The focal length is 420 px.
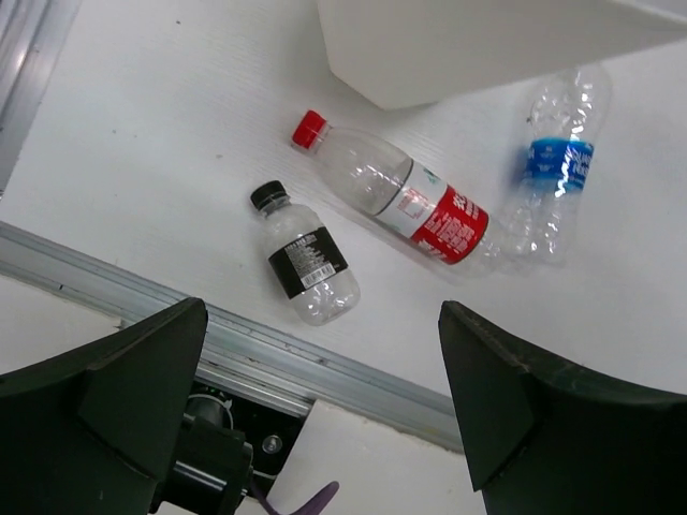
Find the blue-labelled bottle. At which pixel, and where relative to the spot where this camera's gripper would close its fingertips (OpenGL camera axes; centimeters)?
(556, 172), offset (21.6, 10.2, -24.9)

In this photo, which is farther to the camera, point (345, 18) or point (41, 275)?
point (41, 275)

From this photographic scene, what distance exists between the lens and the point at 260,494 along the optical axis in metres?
0.438

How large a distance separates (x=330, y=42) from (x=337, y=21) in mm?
53

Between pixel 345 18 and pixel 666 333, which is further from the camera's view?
pixel 666 333

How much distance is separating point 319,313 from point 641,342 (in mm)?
410

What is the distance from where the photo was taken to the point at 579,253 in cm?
47.1

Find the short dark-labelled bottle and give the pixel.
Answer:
(308, 263)

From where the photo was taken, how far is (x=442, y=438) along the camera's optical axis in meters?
0.476

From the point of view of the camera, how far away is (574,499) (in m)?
0.070

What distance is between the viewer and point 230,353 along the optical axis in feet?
1.389

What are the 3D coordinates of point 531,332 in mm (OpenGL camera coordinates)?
(223, -80, -475)

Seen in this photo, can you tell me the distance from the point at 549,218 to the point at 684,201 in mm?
175

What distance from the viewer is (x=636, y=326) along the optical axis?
498mm

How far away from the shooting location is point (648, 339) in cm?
50.4

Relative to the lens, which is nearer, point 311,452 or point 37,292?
point 37,292

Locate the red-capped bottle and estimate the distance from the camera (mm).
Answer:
[398,200], 366 mm

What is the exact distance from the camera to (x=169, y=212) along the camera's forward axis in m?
0.392

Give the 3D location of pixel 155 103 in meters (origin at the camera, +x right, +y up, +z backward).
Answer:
(-0.163, 0.143, -0.377)

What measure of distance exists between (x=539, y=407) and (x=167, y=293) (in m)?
0.384
